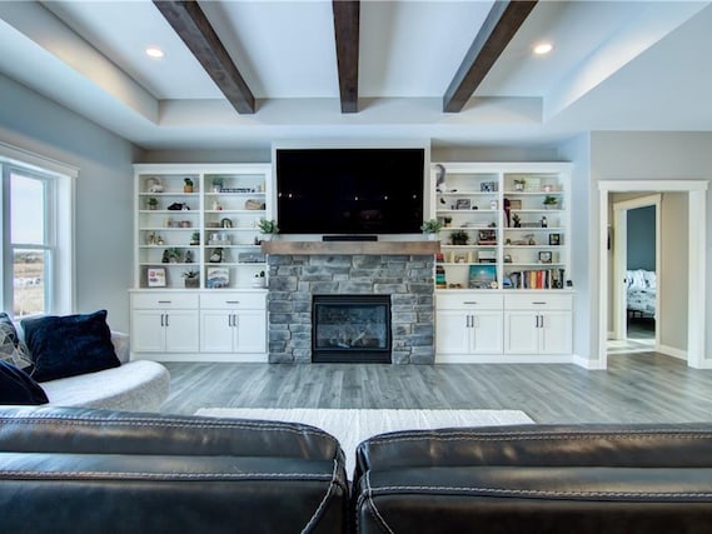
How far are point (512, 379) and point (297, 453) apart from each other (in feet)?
12.6

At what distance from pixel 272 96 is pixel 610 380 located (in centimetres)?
453

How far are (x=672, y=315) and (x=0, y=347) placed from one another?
22.4 feet

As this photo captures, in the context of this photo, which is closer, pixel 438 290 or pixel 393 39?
pixel 393 39

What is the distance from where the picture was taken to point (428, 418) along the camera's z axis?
3.00 metres

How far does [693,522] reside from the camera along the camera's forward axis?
58cm

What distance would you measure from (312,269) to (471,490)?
417 centimetres

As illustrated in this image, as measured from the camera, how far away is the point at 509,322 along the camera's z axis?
473cm

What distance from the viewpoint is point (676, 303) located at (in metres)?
5.05

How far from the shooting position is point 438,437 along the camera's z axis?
2.51 feet

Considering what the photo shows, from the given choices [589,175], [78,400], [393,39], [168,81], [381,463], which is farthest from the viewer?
[589,175]

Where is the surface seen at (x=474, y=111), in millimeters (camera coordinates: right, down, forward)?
(1242, -1624, 4129)

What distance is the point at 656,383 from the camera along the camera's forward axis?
3955 mm

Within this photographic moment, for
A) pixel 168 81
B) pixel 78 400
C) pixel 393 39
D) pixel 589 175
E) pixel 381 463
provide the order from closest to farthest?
1. pixel 381 463
2. pixel 78 400
3. pixel 393 39
4. pixel 168 81
5. pixel 589 175

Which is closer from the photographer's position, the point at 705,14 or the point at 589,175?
the point at 705,14

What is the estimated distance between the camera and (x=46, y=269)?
3592mm

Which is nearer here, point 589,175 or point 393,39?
point 393,39

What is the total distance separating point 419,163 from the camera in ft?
15.2

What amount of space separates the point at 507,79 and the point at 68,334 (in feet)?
13.8

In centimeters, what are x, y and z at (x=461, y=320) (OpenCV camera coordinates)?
(126, 65, 472)

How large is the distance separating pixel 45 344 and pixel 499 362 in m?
4.38

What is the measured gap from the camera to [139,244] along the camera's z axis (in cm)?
486

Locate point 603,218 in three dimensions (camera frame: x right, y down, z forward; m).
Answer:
(2.78, -0.55, 4.46)
